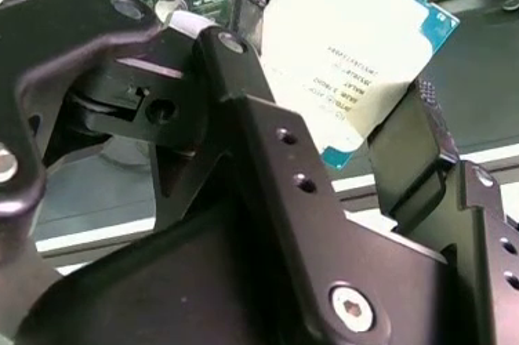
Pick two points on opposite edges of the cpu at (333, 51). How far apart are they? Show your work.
True span ≈ 3.9 cm
Opposite edges: (265, 7), (401, 96)
Span in pixels = √((401 - 265)² + (96 - 7)²) = 163 px
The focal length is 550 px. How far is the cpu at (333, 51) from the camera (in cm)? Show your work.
Depth = focal length · true span / span in pixels = 550 · 3.9 / 163 = 13.2 cm
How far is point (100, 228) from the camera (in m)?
0.256
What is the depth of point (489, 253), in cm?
8.3
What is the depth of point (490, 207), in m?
0.098
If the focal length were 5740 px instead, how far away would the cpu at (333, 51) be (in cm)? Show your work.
Depth = focal length · true span / span in pixels = 5740 · 3.9 / 163 = 137.3 cm
